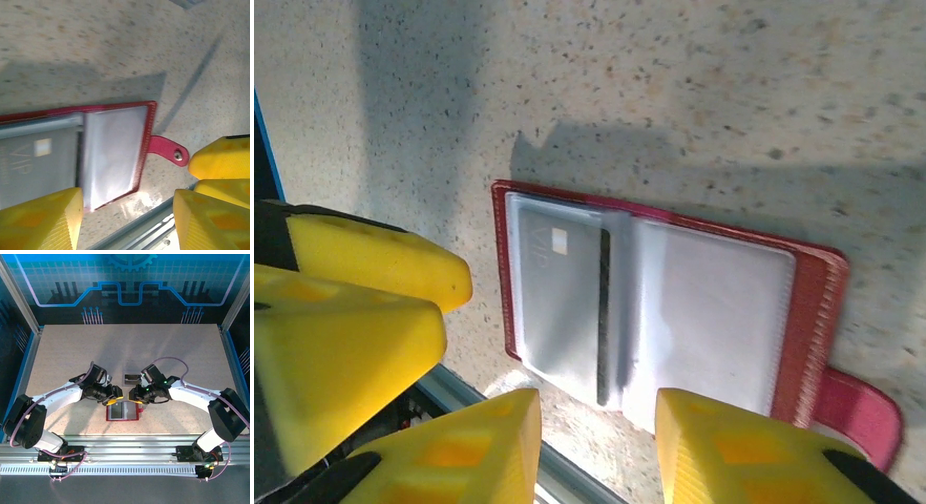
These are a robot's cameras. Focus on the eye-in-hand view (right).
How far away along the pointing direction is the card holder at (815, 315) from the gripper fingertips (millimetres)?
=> 32 millimetres.
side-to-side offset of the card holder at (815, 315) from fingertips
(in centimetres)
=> Right by 6 centimetres.
